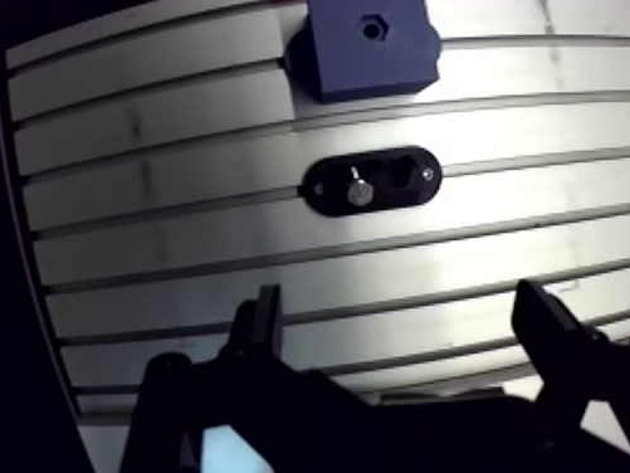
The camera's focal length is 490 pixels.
Q1. Tell me the distance from the camera to the blue block @ (370,58).
A1. 28.2 centimetres

Q2. What's the as-the-crow-flies distance from the blue block @ (370,58) to the spot at (508,125)?
A2. 14.1 centimetres

Q3. Are the camera and the spot at (200,262) more than 20 centimetres apart?
A3. yes

